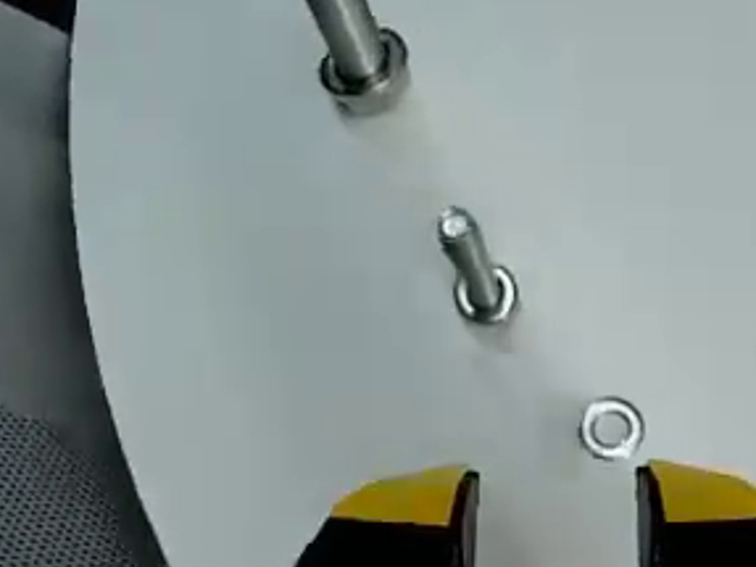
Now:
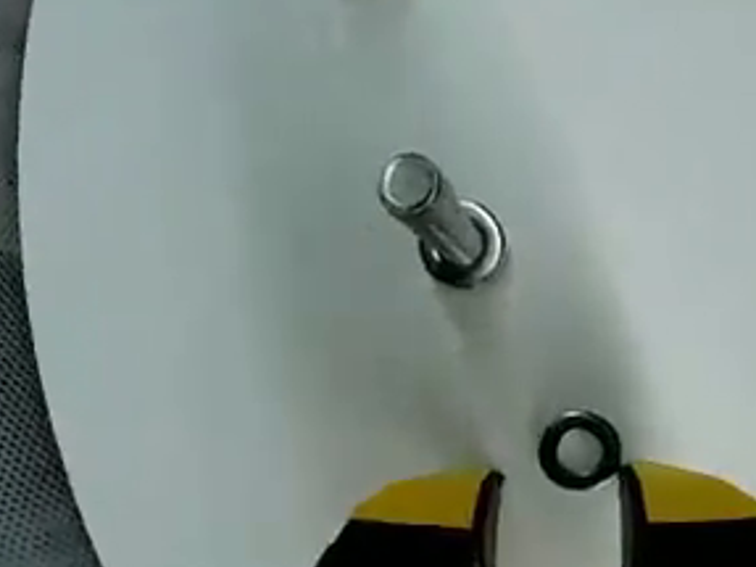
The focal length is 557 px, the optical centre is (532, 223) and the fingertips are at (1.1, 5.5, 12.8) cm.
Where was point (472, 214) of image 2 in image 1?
[485, 272]
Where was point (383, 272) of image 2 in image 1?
[422, 326]
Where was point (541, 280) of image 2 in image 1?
[550, 313]
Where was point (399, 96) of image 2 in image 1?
[409, 203]
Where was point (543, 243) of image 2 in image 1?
[547, 288]
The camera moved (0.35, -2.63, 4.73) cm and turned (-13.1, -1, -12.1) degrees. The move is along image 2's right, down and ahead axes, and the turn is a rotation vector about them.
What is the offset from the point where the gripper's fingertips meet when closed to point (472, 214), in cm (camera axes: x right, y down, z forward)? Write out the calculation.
In image 1: (485, 272)
Lens distortion: small
With the camera's turn undone = (485, 272) rotated by (13.1, 1, 12.1) degrees = (499, 135)
Shift in y = 135 - 214 = -79 px
Pixels from centre = 135 - 223 = -88 px
Depth = (focal length × move down - pixels from centre × move ahead) / shift = (557 × (-2.63) - (-88) × 4.73) / (-79) = (-1464.91 - (-416.24)) / (-79) = -1048.67 / (-79) = 13.3 cm
Right of the camera = (x - centre x) × depth / focal length = (472 - 532) × 13.3 / 557 = -1.4 cm
Down from the camera = (y - centre y) × depth / focal length = (214 - 223) × 13.3 / 557 = -0.2 cm
Offset = (right, down, depth) - fingertips = (-1.4, -0.2, 13.3) - (1.1, 5.5, 12.8) = (-2.5, -5.7, 0.5) cm
Between the fingers? no
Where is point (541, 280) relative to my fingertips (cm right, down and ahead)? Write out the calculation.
In image 1: (550, 313)
Lens distortion: small
With the camera's turn undone = (550, 313) rotated by (13.1, 1, 12.1) degrees = (554, 189)
Shift in y = 189 - 280 = -91 px
Pixels from centre = 189 - 223 = -34 px
Depth = (focal length × move down - pixels from centre × move ahead) / shift = (557 × (-2.63) - (-34) × 4.73) / (-91) = (-1464.91 - (-160.82)) / (-91) = -1304.09 / (-91) = 14.3 cm
Right of the camera = (x - centre x) × depth / focal length = (541 - 532) × 14.3 / 557 = 0.2 cm
Down from the camera = (y - centre y) × depth / focal length = (280 - 223) × 14.3 / 557 = 1.5 cm
Offset = (right, down, depth) - fingertips = (0.2, 1.5, 14.3) - (1.1, 5.5, 12.8) = (-0.9, -4.0, 1.5) cm
Between the fingers? no
